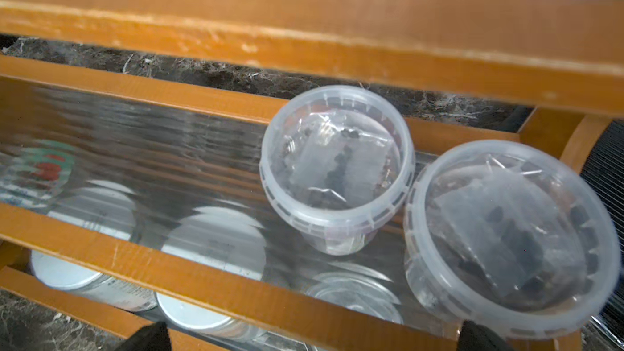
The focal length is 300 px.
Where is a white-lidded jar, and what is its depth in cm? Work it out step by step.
Location: (338, 148)
Opposite edges: (285, 220), (389, 103)
Span in the image = sqrt((389 - 285)^2 + (220 - 103)^2) = 157 px
Actual span: about 6.9 cm
Depth = focal length * actual span / span in the image = 300 * 6.9 / 157 = 13.2 cm
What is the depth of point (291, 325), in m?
0.153
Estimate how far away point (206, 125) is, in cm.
23.2
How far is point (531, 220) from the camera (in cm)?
11.3
